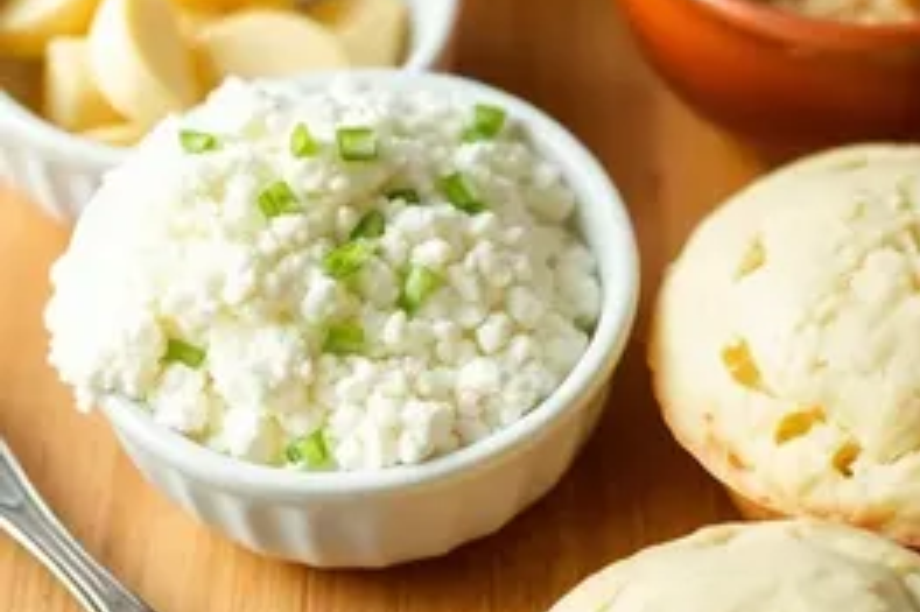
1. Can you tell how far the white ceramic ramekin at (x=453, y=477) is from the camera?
55.2 cm.
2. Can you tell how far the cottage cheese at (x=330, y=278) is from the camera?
56.1 cm.
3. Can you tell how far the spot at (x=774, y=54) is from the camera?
60.8 cm.
